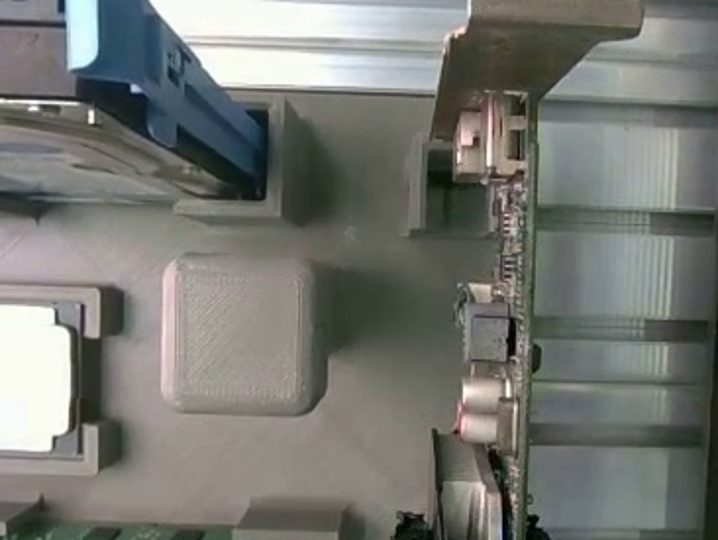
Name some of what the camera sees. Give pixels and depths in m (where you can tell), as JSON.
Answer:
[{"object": "grey holder", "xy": [379, 348], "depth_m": 0.280}, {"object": "processor chip", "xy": [10, 381], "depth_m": 0.271}, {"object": "memory stick", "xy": [104, 535], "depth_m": 0.271}, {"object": "gpu", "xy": [512, 348]}, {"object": "hard drive", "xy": [2, 69], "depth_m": 0.133}]

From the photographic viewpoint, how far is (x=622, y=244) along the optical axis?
27.9cm

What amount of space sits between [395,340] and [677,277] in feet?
0.352

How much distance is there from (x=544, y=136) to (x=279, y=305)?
173 millimetres

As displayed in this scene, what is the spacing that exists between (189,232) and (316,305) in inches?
6.01

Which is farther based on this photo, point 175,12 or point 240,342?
point 175,12

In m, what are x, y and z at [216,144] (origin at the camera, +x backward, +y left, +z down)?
(-0.200, 0.035, -0.031)

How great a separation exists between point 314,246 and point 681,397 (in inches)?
5.78

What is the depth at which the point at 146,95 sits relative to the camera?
143 millimetres

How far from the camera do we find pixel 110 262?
284 mm

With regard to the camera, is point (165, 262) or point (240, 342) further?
point (165, 262)

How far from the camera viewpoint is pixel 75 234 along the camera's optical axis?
0.285 metres

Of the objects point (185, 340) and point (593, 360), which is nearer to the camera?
point (185, 340)

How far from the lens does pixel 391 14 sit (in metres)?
0.286

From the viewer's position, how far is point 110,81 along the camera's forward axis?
0.451ft

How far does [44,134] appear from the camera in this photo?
14.8 cm

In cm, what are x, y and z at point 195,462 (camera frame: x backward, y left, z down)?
(-28.3, 5.9, 7.0)

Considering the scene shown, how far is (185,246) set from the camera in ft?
0.928
